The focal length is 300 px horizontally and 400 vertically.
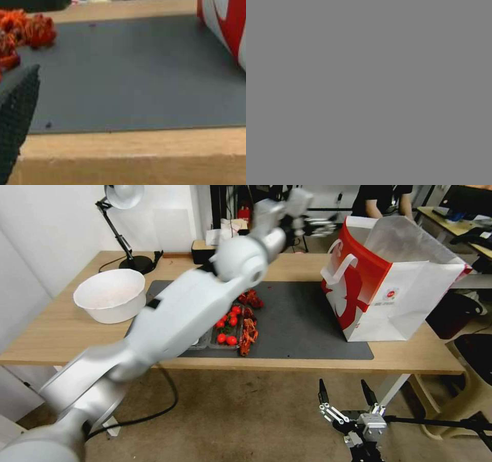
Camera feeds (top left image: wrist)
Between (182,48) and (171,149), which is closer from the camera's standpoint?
(171,149)

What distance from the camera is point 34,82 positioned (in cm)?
11.9

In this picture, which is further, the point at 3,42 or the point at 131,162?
the point at 3,42

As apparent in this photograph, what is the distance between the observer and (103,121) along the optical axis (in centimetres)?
26.8

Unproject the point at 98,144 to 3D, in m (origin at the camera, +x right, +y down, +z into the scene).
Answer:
(-0.019, 0.031, 0.239)

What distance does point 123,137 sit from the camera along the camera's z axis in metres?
0.245

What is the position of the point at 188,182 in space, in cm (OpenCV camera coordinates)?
(4.8, 4.9, 22.0)

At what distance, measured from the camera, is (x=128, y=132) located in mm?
249

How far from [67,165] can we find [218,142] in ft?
0.378

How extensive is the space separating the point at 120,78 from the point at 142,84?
1.27 inches

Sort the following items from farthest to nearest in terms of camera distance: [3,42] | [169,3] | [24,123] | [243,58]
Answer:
[169,3] → [3,42] → [243,58] → [24,123]

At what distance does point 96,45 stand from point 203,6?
0.182 metres

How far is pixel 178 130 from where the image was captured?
24.3cm

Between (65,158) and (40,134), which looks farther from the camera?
(40,134)

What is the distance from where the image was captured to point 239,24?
0.321 meters

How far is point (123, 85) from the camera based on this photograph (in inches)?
12.88

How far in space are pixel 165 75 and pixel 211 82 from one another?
0.174 ft

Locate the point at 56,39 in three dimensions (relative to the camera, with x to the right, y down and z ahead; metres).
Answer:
(-0.116, -0.071, 0.522)

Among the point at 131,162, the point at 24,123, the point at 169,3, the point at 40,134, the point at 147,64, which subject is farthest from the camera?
the point at 169,3

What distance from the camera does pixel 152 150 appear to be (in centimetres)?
22.5

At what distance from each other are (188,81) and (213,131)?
88 millimetres

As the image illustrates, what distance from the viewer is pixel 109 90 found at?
1.055ft

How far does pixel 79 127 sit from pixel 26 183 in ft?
0.177
